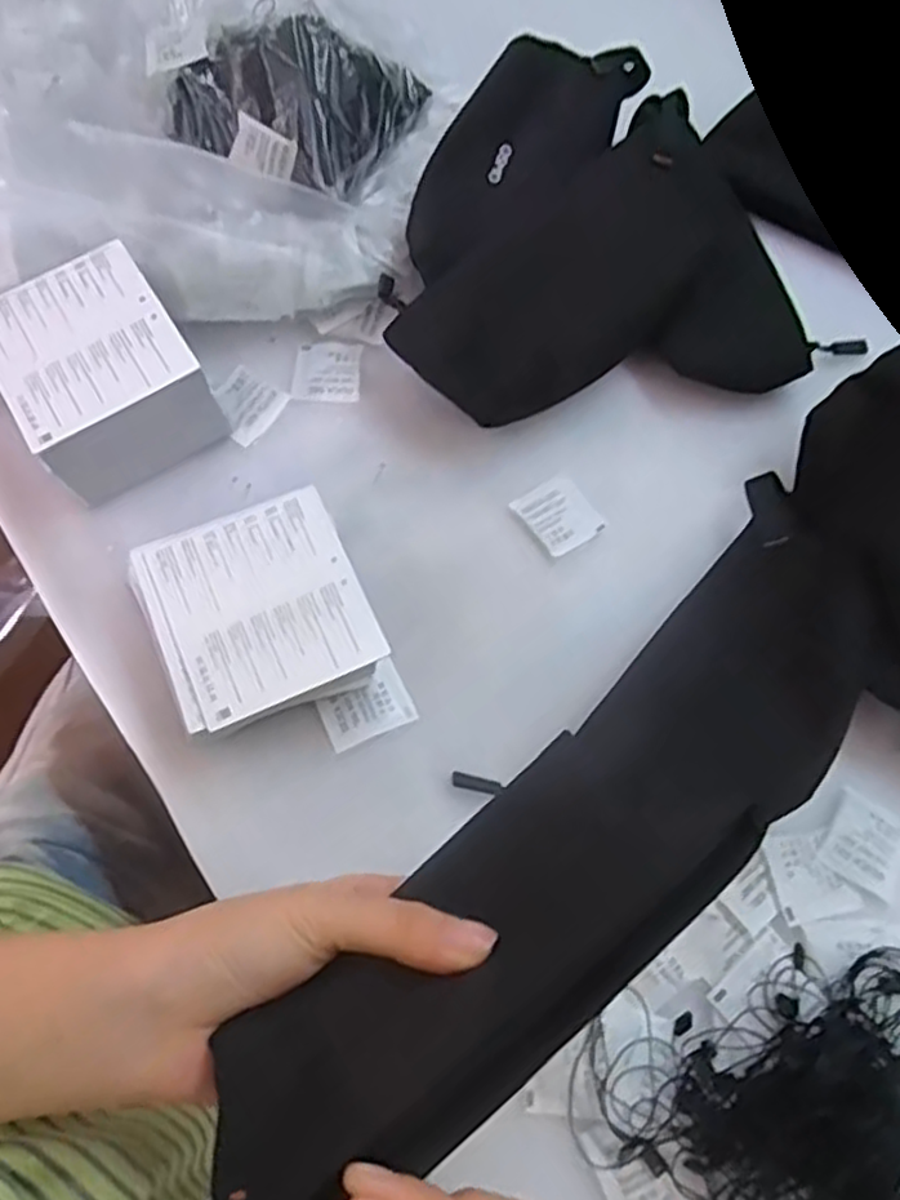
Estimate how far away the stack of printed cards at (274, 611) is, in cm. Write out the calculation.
Opposite edges: (159, 650), (356, 574)
True span: about 10.4 cm
Apparent span = sqrt((356 - 159)^2 + (650 - 574)^2) = 211 px
Focal length: about 830 px
Depth = focal length * true span / apparent span = 830 * 10.4 / 211 = 40.9 cm
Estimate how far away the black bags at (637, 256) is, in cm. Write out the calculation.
Opposite edges: (408, 247), (837, 247)
True span: about 25.2 cm
Apparent span = 837 - 408 = 429 px
Depth = focal length * true span / apparent span = 830 * 25.2 / 429 = 48.8 cm
